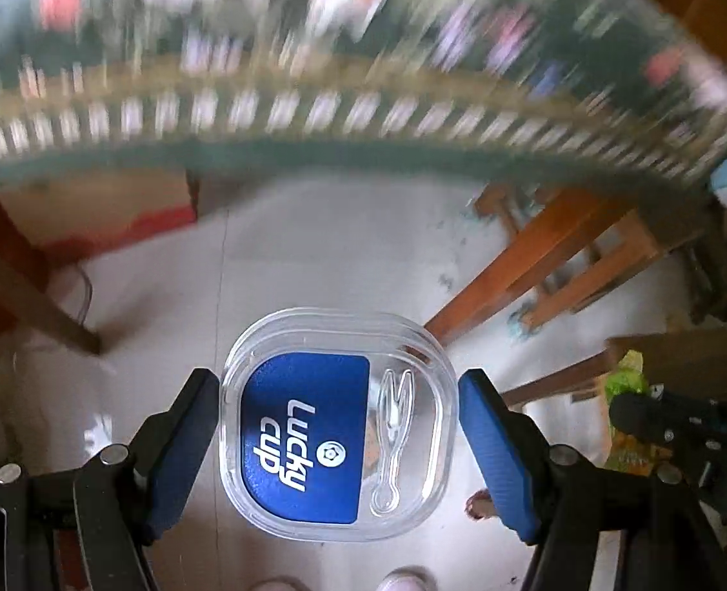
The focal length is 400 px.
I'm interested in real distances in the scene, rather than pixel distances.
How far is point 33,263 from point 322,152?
82.8 centimetres

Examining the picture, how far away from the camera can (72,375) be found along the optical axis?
0.641m

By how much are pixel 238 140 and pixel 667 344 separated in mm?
536

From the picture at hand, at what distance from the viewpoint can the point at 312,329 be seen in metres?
0.108

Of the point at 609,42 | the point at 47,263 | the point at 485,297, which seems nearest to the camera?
the point at 609,42

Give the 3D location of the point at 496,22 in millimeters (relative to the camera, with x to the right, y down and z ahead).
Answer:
(52, -102, 118)

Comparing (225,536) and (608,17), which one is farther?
(225,536)

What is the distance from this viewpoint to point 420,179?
101.6 cm

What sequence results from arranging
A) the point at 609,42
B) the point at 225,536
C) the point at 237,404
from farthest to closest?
the point at 225,536 > the point at 609,42 > the point at 237,404

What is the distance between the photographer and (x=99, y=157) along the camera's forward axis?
160 millimetres

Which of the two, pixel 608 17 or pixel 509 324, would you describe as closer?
pixel 608 17

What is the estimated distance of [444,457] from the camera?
0.354 ft

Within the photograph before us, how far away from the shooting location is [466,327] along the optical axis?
1.962 feet

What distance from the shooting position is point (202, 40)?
0.115 m

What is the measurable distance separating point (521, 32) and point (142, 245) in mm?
866

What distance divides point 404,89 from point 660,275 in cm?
141.7

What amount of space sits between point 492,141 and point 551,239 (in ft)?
0.714

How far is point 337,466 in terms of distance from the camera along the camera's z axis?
9.7 cm

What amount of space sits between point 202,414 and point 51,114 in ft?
0.511

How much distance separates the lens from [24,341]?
0.631m

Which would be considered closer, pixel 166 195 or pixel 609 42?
pixel 609 42

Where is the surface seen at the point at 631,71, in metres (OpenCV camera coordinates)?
(0.129, -0.102, 0.133)

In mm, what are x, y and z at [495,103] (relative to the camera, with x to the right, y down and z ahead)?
(61, -86, 158)
